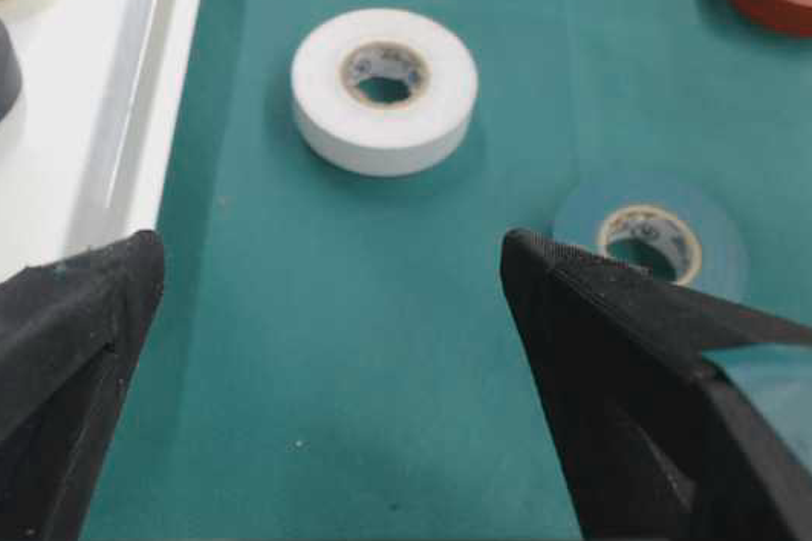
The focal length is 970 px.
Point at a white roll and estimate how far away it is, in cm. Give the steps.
Position in the image: (367, 136)
Endpoints: (294, 93), (476, 93)
Size in pixels = 476 − 294 = 182 px
Actual size ≈ 7.3 cm
Depth = focal length × actual size / size in pixels = 970 × 7.3 / 182 = 38.9 cm
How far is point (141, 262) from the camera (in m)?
0.152
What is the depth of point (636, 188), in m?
0.377
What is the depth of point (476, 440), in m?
0.332
